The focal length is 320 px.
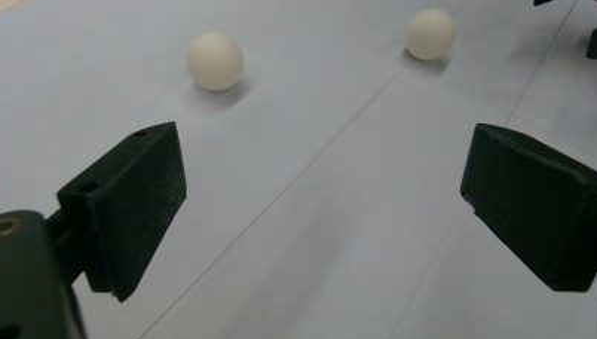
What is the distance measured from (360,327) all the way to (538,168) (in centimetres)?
11.8

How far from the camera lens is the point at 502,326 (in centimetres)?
16.2

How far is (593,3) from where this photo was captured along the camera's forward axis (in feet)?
1.19

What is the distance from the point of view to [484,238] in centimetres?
19.0

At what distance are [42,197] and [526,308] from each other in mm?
272

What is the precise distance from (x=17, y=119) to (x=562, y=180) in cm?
28.2

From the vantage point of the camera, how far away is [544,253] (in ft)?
0.23

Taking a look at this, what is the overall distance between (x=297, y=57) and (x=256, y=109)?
70mm

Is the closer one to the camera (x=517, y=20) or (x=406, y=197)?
(x=406, y=197)

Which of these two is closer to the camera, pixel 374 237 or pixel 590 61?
pixel 374 237

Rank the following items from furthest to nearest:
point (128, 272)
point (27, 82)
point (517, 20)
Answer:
1. point (517, 20)
2. point (27, 82)
3. point (128, 272)

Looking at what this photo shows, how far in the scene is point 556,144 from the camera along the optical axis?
23.7 centimetres

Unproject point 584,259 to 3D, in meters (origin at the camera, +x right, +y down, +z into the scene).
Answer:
(0.059, 0.018, 0.065)

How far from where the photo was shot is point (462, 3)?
344mm

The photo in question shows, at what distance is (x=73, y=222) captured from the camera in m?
0.06

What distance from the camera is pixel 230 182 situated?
0.20 meters

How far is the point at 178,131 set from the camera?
216mm

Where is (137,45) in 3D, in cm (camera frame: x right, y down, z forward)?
(-13.2, -10.1, 26.2)

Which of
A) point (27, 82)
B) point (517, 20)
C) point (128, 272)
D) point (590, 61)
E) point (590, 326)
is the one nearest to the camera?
point (128, 272)

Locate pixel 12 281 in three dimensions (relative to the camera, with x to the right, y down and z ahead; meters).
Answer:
(-0.043, 0.017, 0.049)

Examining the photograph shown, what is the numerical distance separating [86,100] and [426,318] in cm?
25.4

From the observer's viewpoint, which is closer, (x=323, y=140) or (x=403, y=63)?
(x=323, y=140)

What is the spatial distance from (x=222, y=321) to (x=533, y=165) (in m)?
0.14
